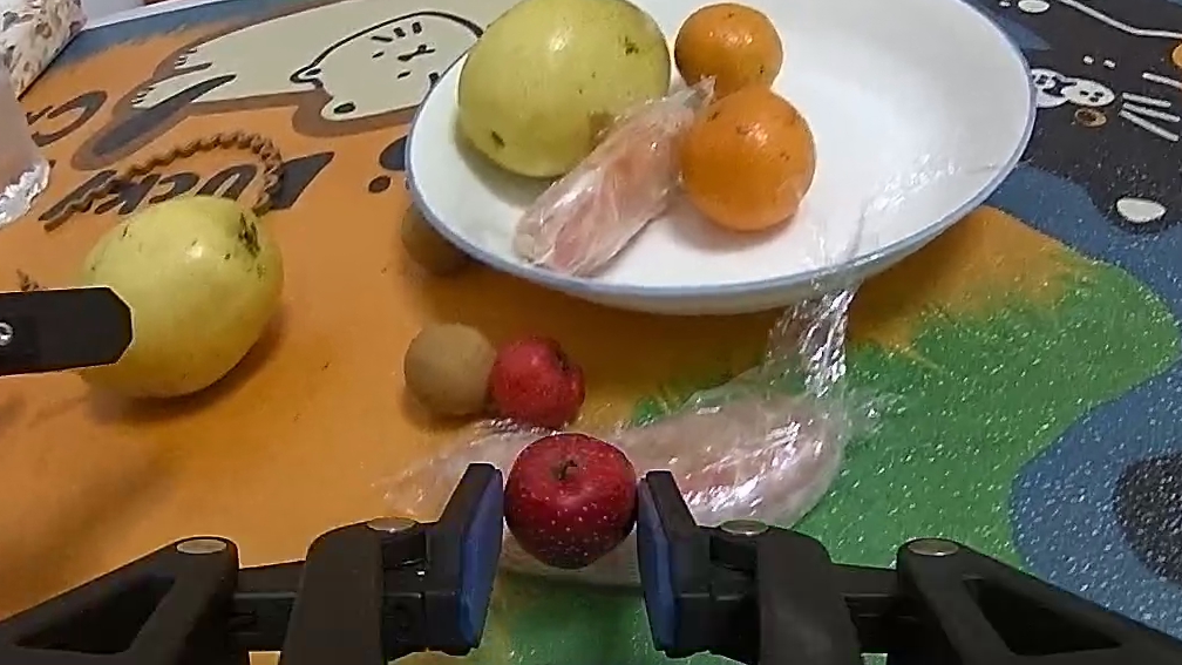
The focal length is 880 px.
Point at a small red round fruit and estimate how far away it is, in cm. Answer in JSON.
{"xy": [570, 499], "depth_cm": 12.9}
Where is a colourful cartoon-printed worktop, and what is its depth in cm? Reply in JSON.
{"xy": [1136, 324], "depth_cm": 21.4}
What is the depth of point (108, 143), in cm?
45.6
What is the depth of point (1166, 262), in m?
0.227
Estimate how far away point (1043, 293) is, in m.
0.231
